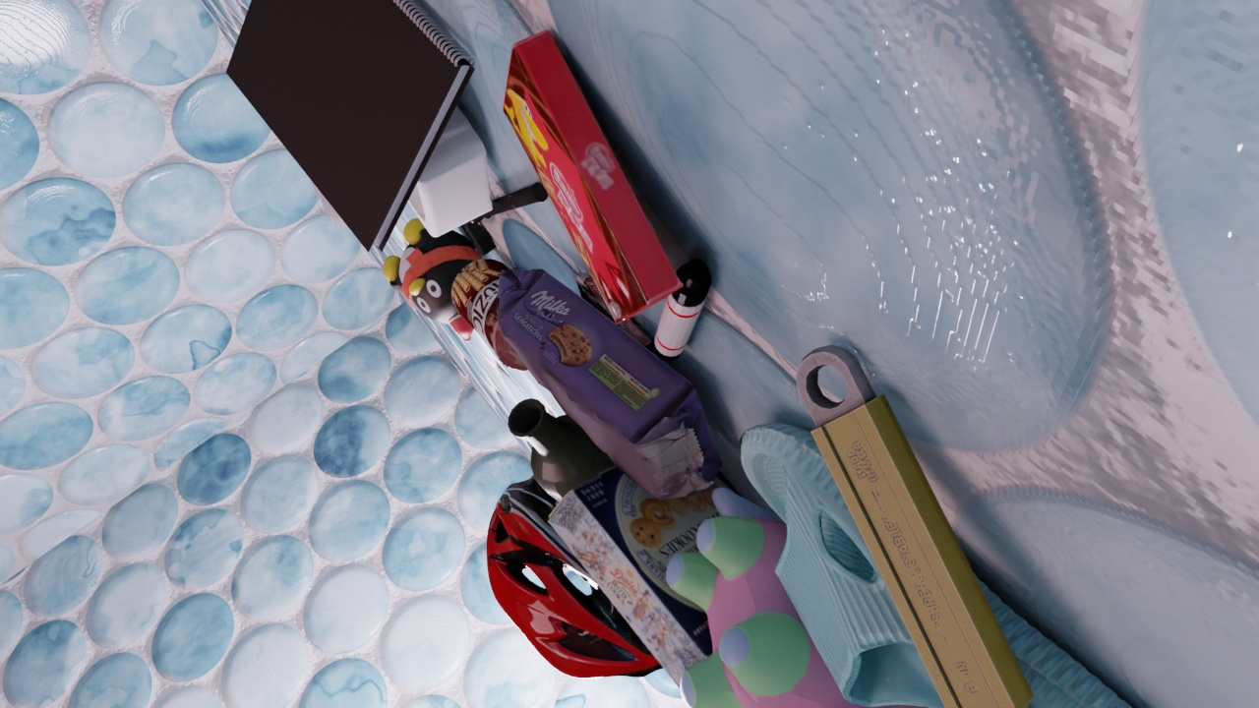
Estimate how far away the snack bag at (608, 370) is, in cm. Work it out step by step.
Edges: (501, 274), (713, 486)
True size ≈ 20.8 cm
Apparent size = √((713 - 501)² + (486 - 274)²) = 300 px
Focal length ≈ 900 px
Distance from the camera = focal length · true size / apparent size = 900 · 20.8 / 300 = 62.4 cm
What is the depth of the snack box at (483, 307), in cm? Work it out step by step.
Edges: (485, 258), (504, 365)
True size ≈ 10.4 cm
Apparent size = √((504 - 485)² + (365 - 258)²) = 109 px
Distance from the camera = focal length · true size / apparent size = 900 · 10.4 / 109 = 85.9 cm
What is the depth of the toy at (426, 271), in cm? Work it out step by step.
Edges: (383, 271), (473, 327)
True size ≈ 11.8 cm
Apparent size = √((473 - 383)² + (327 - 271)²) = 106 px
Distance from the camera = focal length · true size / apparent size = 900 · 11.8 / 106 = 100.2 cm
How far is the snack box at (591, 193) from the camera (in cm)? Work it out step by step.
Edges: (513, 46), (650, 306)
True size ≈ 14.7 cm
Apparent size = √((650 - 513)² + (306 - 46)²) = 294 px
Distance from the camera = focal length · true size / apparent size = 900 · 14.7 / 294 = 45.0 cm
